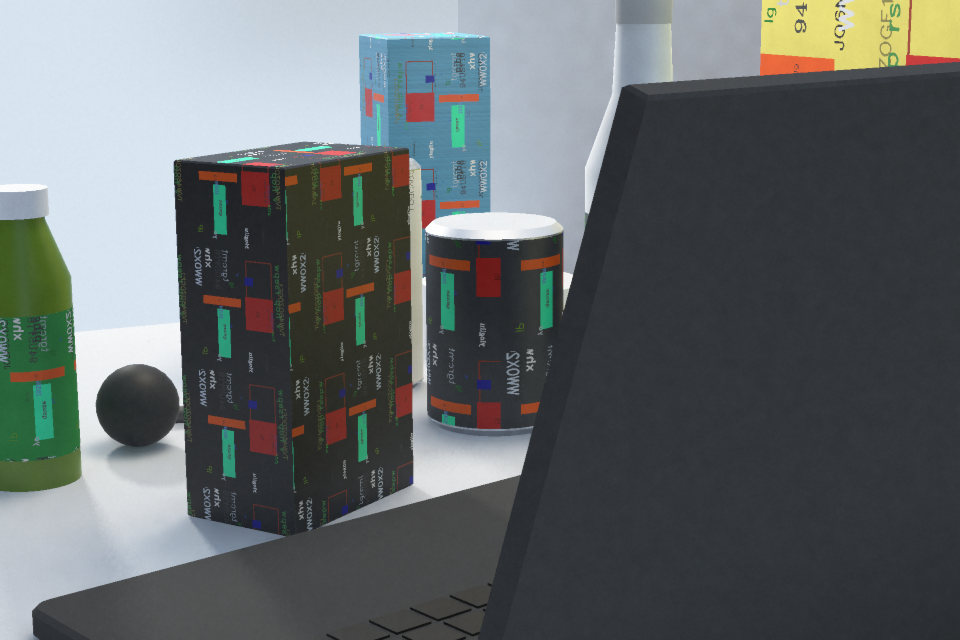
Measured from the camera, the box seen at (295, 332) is 28.9 in away.
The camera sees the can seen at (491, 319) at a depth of 35.2 in.
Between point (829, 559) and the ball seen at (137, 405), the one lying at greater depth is the ball seen at (137, 405).
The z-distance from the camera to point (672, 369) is 16.6 in.
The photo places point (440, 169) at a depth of 44.9 in.
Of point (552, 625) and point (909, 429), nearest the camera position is point (552, 625).
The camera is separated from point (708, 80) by 15.2 in.
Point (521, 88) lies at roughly 250.1 in from the camera.
